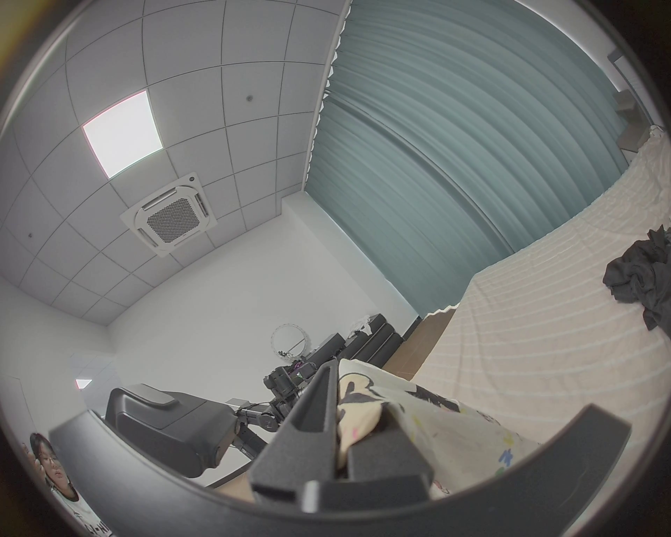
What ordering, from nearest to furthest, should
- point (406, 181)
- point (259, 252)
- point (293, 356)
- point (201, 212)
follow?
point (406, 181) < point (201, 212) < point (293, 356) < point (259, 252)

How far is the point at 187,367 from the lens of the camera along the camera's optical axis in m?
1.870

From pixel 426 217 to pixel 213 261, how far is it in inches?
118.16

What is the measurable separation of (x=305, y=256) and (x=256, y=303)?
1.056 m

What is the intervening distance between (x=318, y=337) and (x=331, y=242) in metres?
1.422

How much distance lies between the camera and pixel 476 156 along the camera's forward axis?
3.406 feet

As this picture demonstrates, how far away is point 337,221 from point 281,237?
96.7cm

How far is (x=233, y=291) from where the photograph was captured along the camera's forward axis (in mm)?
2434

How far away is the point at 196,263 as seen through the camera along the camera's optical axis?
95.74 inches

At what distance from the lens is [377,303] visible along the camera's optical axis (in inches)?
99.74

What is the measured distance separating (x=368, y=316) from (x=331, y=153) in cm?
233.9

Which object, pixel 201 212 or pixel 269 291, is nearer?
pixel 201 212

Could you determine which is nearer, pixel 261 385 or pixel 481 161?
pixel 481 161

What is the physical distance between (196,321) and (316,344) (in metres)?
1.766

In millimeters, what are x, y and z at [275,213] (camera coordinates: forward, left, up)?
(3067, 1073, 986)

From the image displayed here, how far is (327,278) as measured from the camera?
280.6cm

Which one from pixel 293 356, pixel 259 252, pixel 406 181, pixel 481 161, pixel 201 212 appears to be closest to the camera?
pixel 481 161

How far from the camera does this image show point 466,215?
53.91 inches

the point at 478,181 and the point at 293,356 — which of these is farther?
the point at 293,356

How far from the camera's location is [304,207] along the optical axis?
2911 mm

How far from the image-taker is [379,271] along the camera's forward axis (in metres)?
2.722

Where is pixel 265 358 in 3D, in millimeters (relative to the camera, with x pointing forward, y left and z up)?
(2198, 951, -1198)

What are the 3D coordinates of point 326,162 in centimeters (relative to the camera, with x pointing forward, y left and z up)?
(230.1, 13.1, 149.1)
